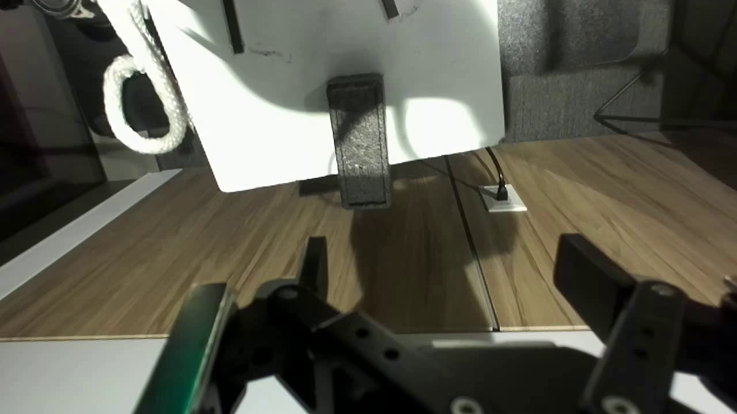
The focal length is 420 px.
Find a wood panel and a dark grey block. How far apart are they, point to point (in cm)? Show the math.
Wood panel: at (276, 247), depth ≈ 90.2 cm
Dark grey block: at (362, 149), depth ≈ 38.6 cm
Offset in the image plane ≈ 23.7 cm
Depth offset = 90.2 − 38.6 = 51.6 cm
Total distance = √(offset in the image plane² + depth offset²) = √(23.7² + 51.6²) = 56.8 cm
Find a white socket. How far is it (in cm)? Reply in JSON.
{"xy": [506, 206], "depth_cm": 96.1}
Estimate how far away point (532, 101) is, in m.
1.335
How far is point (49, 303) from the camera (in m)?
0.802
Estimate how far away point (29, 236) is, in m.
1.122
